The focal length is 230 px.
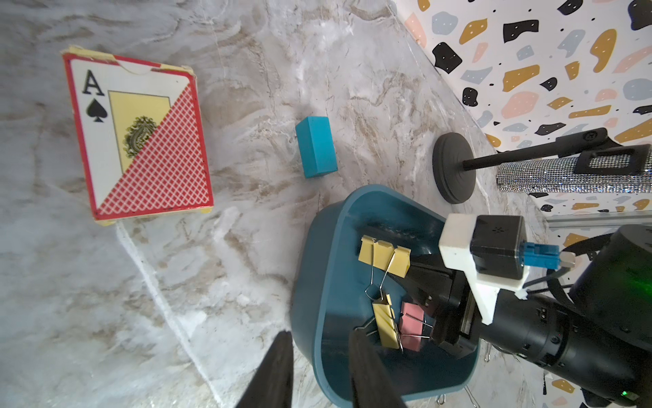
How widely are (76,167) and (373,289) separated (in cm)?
27.2

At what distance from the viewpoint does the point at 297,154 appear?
23.0 centimetres

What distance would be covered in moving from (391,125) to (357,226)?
0.490 feet

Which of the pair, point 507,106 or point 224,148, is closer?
point 224,148

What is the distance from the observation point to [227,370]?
0.595ft

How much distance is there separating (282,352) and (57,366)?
154 mm

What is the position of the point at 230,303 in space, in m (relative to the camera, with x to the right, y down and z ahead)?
(-0.075, 0.070, 0.186)

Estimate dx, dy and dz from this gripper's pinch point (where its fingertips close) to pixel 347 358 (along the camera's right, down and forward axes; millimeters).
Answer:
(25, 87, 135)

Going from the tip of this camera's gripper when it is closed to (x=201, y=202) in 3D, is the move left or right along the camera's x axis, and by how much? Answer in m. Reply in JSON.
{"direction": "left", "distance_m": 0.085}

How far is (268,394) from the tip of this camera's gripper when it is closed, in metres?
0.036

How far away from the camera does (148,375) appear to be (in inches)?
6.08

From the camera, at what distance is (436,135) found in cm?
37.9

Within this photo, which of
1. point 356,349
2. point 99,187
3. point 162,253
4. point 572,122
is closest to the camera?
point 356,349

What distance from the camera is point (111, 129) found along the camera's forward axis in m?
0.137

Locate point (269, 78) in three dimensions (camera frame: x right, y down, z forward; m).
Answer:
(-0.050, -0.120, 0.218)

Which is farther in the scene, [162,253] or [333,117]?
[333,117]

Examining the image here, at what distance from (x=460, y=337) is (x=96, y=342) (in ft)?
0.857

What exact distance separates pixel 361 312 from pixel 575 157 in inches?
11.45

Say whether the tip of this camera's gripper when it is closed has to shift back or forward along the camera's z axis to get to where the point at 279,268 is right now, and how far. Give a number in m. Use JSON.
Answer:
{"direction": "forward", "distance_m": 0.116}

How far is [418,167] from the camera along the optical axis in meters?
0.344

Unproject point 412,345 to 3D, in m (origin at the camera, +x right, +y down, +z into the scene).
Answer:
(0.110, 0.151, 0.277)

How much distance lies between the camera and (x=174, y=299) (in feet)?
0.543

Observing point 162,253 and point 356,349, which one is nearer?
point 356,349

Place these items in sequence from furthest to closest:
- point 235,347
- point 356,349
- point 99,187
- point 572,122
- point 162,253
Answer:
point 572,122 → point 235,347 → point 162,253 → point 99,187 → point 356,349

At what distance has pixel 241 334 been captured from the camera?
189mm

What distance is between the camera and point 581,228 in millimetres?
648

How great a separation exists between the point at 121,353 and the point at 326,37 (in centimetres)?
32.6
